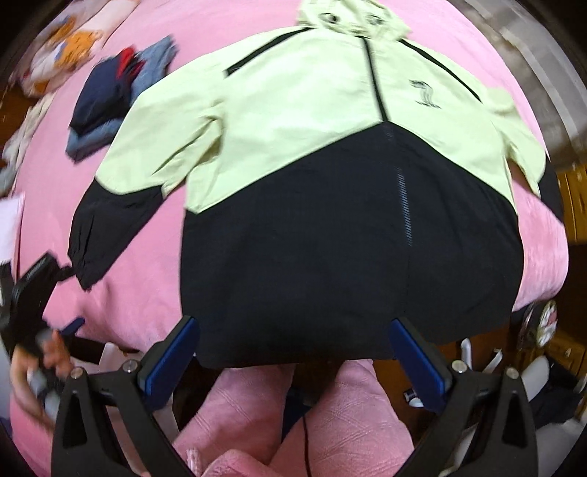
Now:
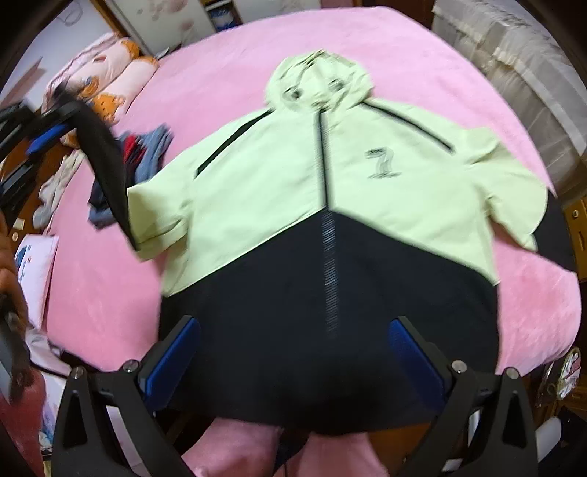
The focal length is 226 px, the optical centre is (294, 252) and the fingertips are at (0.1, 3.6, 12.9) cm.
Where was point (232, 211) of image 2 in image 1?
[283, 111]
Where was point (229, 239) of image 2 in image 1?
[282, 139]
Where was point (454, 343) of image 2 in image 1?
[494, 255]
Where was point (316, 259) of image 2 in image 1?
[384, 165]
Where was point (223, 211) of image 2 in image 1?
[269, 111]
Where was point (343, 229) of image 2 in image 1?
[404, 142]
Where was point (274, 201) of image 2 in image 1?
[332, 106]
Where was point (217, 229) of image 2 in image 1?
[265, 129]
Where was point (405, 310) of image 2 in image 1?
[461, 222]
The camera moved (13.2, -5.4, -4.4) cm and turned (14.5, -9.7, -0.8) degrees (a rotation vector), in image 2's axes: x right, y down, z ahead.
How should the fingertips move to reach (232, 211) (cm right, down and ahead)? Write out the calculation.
Same point in image 1: (283, 111)
Lens distortion: large, but it mostly cancels out here
Without the rotation = (283, 111) rotated by (-14.5, 9.7, 0.8) degrees = (322, 181)
Parallax in x = 322 - 232 = 90 px
Pixels from centre = 322 - 294 = 28 px
Depth = (focal length * move right - pixels from centre * move ahead) / parallax = (226 * 13.2 - 28 * (-4.4)) / 90 = (2983.2 - (-123.2)) / 90 = 3106.4 / 90 = 34.5 cm
Right of the camera ≈ -9.7 cm
Down from the camera ≈ -6.5 cm
From the fingertips = (right, down, depth) - fingertips = (-9.7, -6.5, 34.5) - (0.1, 3.6, 12.9) = (-9.8, -10.1, 21.6) cm
If I closed now, would that point be between the fingertips? no
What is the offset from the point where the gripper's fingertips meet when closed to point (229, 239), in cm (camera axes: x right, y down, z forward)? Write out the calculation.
Same point in image 1: (282, 139)
Lens distortion: small
Without the rotation = (282, 139) rotated by (-14.5, 9.7, 0.8) degrees = (321, 203)
Parallax in x = 321 - 229 = 92 px
Pixels from centre = 321 - 294 = 27 px
Depth = (focal length * move right - pixels from centre * move ahead) / parallax = (226 * 13.2 - 27 * (-4.4)) / 92 = (2983.2 - (-118.8)) / 92 = 3102 / 92 = 33.7 cm
Right of the camera ≈ -10.0 cm
Down from the camera ≈ -2.0 cm
From the fingertips = (right, down, depth) - fingertips = (-10.0, -2.0, 33.7) - (0.1, 3.6, 12.9) = (-10.1, -5.6, 20.8) cm
If I closed now, would that point be between the fingertips? no
